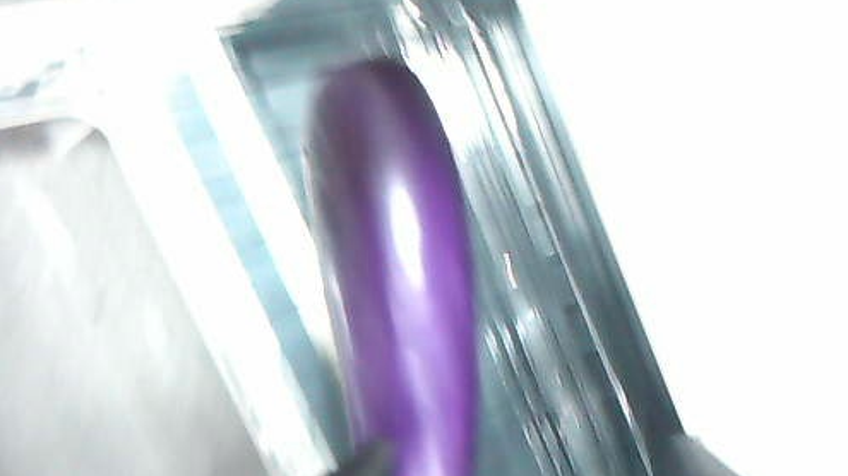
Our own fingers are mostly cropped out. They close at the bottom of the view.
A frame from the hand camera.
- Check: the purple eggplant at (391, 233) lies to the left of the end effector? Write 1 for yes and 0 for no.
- 1
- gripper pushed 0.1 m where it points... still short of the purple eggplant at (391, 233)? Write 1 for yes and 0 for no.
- 0
